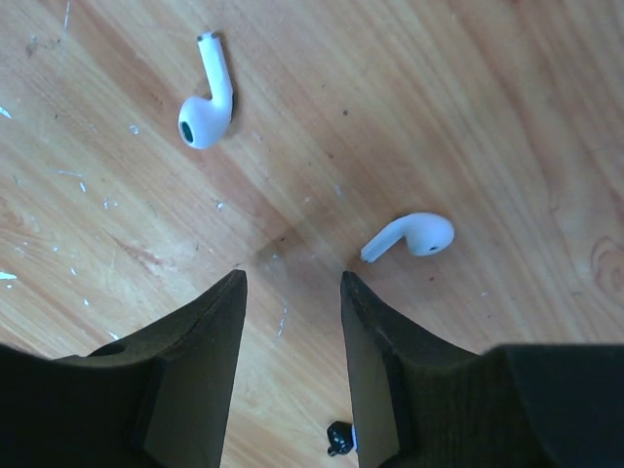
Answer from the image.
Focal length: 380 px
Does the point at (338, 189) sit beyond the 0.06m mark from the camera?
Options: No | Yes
Yes
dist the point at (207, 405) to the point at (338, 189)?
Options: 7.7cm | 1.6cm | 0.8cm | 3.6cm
7.7cm
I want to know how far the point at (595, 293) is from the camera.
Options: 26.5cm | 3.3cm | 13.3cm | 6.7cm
13.3cm
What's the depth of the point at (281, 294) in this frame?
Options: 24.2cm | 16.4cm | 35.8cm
16.4cm
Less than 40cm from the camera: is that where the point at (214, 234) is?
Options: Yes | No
Yes
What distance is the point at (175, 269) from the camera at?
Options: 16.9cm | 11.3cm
16.9cm
